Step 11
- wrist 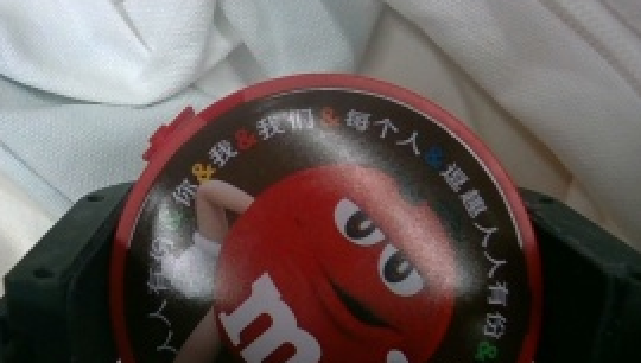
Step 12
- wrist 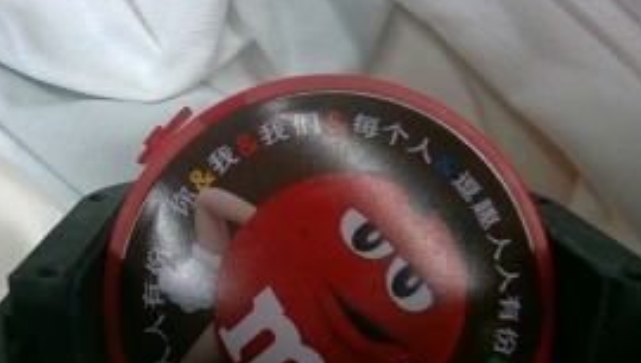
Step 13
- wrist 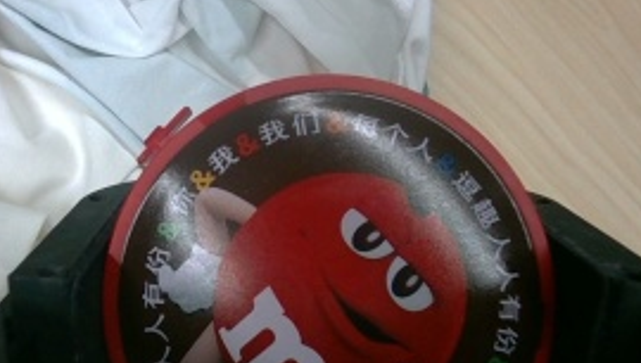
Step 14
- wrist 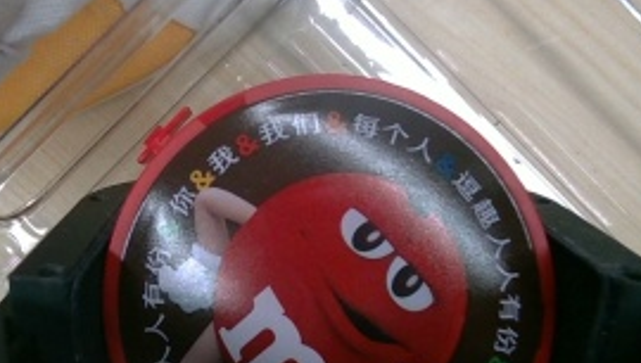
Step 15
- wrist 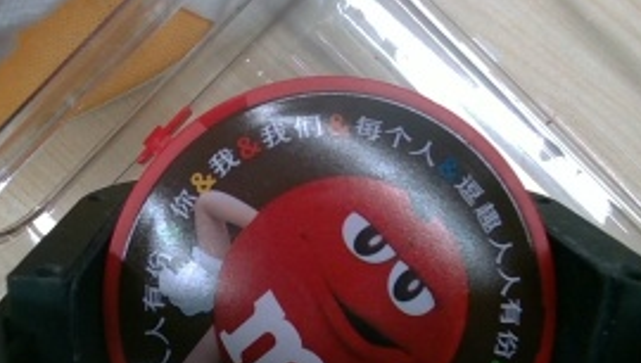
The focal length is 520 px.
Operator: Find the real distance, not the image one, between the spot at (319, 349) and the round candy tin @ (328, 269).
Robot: roughly 0.4in
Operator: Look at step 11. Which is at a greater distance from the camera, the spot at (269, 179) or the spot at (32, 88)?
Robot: the spot at (32, 88)
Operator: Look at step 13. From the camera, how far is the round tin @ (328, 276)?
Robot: roughly 2.7in
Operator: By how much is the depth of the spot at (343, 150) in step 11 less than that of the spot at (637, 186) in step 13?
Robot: 10.3in
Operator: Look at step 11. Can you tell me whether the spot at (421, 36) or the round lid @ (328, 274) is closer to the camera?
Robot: the round lid @ (328, 274)
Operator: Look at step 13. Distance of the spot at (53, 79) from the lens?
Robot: roughly 9.9in
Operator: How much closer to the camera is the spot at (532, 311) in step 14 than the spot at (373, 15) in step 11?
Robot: 2.8in
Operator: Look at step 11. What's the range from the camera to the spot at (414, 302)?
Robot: roughly 2.6in
